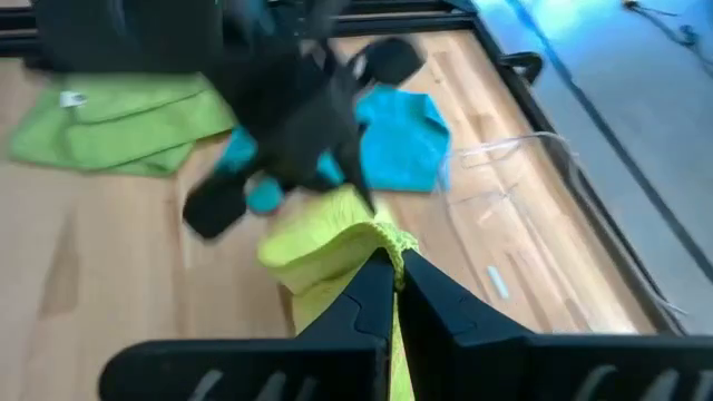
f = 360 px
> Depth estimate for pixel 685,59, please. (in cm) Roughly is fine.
262 cm
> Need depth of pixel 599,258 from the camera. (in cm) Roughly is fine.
46 cm
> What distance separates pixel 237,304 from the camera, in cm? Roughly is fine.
35 cm
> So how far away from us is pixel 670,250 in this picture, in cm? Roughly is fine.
174 cm
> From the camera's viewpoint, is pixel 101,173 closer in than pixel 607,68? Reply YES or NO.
YES
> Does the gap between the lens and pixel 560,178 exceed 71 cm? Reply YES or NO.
NO
